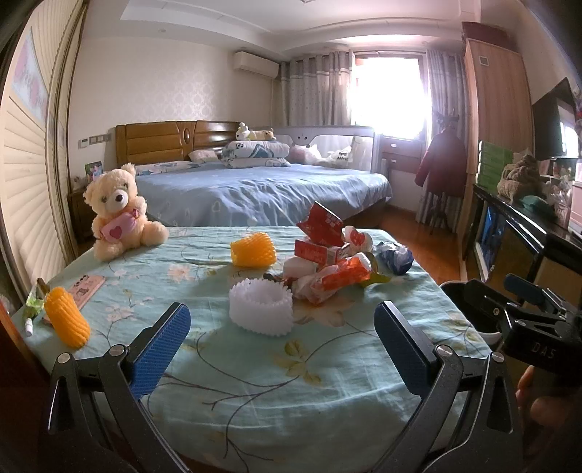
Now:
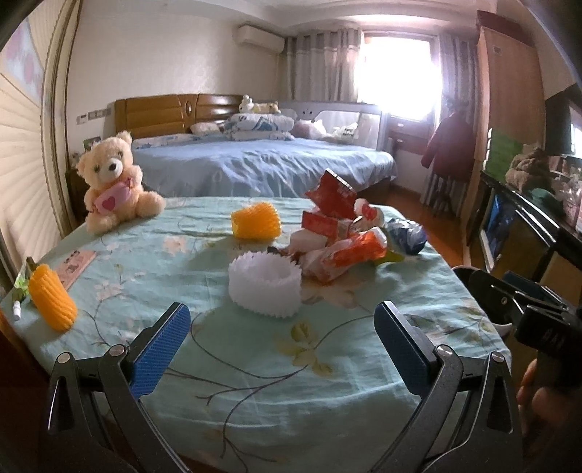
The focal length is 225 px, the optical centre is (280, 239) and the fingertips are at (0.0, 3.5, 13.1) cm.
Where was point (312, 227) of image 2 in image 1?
[304, 255]
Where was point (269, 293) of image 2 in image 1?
[264, 314]
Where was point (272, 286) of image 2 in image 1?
[267, 309]
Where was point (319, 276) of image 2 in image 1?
[310, 299]
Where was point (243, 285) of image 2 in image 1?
[242, 308]
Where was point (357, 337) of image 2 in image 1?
[343, 351]
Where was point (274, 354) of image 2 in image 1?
[270, 366]
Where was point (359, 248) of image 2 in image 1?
[345, 272]
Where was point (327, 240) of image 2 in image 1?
[318, 266]
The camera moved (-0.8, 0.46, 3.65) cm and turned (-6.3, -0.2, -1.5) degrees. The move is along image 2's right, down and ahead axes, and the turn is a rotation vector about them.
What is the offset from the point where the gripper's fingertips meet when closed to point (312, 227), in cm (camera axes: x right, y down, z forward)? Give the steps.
Same point in image 1: (304, 255)
Lens distortion: small
With the camera's turn undone = (304, 255) rotated by (6.3, 0.2, 1.5) degrees = (305, 231)
Disparity in x = 305 - 312 = -7 px, too small to triangulate
Depth ≈ 35.2 cm
Right of the camera = (x - centre x) · depth / focal length = (312 - 280) · 35.2 / 225 = 5.0 cm
Down from the camera = (y - centre y) · depth / focal length = (227 - 239) · 35.2 / 225 = -1.9 cm
Offset = (right, down, depth) - fingertips = (5.0, -1.9, 35.2) - (0.0, 3.5, 13.1) = (5.0, -5.4, 22.1) cm
Between the fingers? no
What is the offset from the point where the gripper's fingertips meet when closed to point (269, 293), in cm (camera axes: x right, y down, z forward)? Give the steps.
Same point in image 1: (264, 314)
Lens distortion: small
With the camera's turn undone = (264, 314) rotated by (6.3, 0.2, 1.5) degrees = (264, 287)
Disparity in y = 287 - 293 = -6 px, too small to triangulate
Depth ≈ 21.8 cm
Right of the camera = (x - centre x) · depth / focal length = (269 - 280) · 21.8 / 225 = -1.1 cm
Down from the camera = (y - centre y) · depth / focal length = (293 - 239) · 21.8 / 225 = 5.2 cm
Offset = (right, down, depth) - fingertips = (-1.1, 5.2, 21.8) - (0.0, 3.5, 13.1) = (-1.1, 1.7, 8.7) cm
Between the fingers? no
